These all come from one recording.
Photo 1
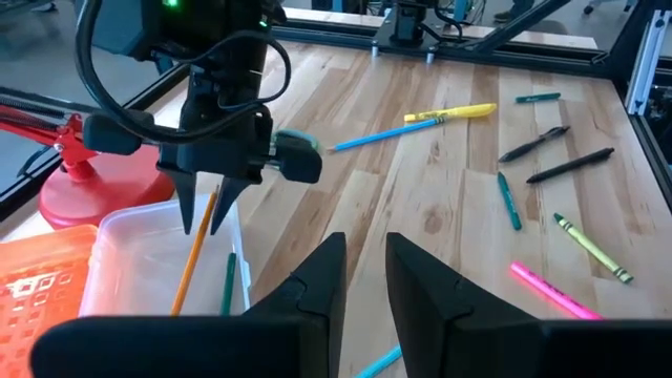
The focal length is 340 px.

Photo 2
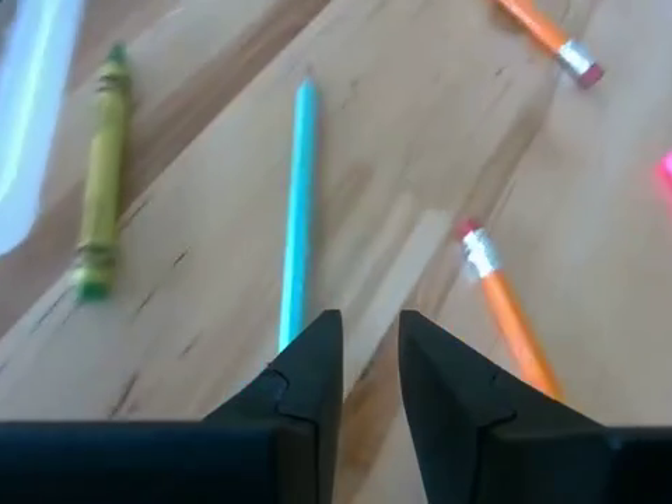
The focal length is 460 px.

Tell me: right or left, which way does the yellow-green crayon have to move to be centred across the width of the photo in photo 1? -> Left.
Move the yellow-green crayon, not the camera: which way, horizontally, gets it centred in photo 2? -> Right.
